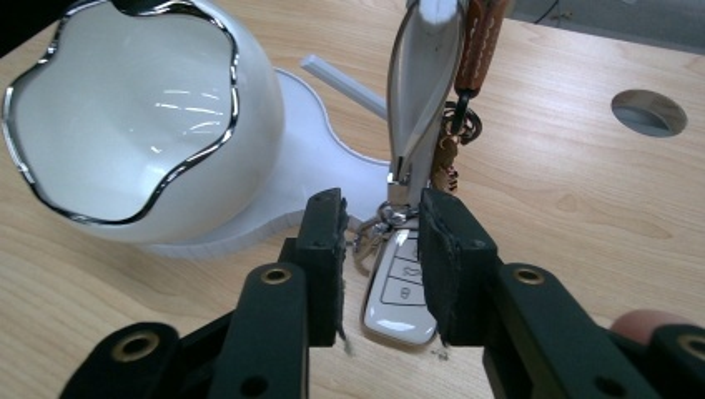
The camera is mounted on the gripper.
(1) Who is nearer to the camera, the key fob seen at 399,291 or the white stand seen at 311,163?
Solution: The key fob
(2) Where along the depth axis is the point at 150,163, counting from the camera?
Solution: 23.6 cm
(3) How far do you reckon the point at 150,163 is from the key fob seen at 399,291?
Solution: 18.0 cm
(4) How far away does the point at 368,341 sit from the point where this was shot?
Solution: 19.2 cm
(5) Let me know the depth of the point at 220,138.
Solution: 15.6 cm
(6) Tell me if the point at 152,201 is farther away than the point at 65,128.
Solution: No
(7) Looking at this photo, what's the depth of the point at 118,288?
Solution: 21.5 cm
